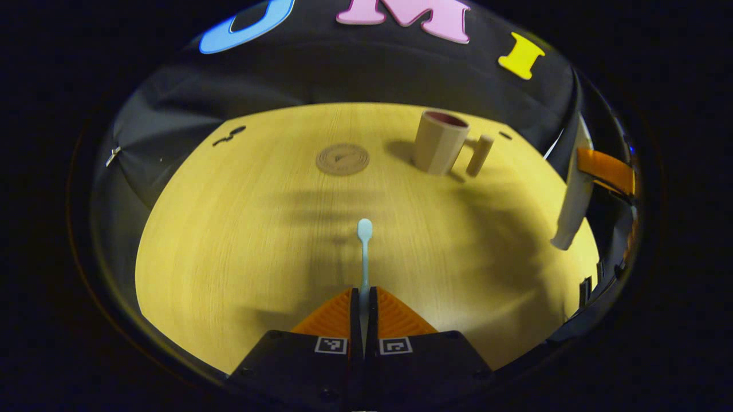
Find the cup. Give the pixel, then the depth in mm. (438,142), 243 millimeters
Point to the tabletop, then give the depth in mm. (229,229), 208 millimeters
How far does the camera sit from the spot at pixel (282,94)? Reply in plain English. Approximately 438 millimeters.
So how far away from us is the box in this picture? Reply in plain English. No box in view, so I can't say.
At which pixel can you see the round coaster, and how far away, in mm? (342,159), 311 millimeters
